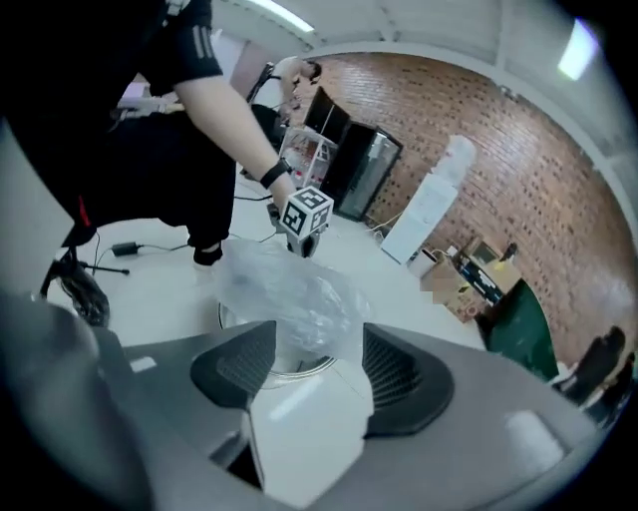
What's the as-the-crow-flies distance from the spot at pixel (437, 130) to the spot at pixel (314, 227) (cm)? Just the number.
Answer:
194
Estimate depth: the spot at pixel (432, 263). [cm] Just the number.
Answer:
121
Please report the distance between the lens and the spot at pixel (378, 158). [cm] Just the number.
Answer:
142
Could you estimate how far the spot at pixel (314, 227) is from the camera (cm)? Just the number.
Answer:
30
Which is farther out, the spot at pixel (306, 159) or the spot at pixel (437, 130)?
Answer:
spot at pixel (306, 159)
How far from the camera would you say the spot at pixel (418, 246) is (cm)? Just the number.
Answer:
123
